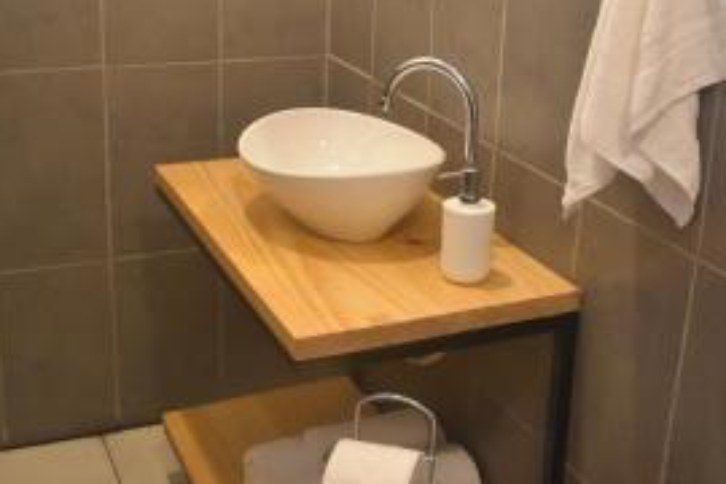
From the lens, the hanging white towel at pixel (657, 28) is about 1.8 metres away.
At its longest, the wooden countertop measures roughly 0.6 metres.
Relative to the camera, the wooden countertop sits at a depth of 2.2 metres.
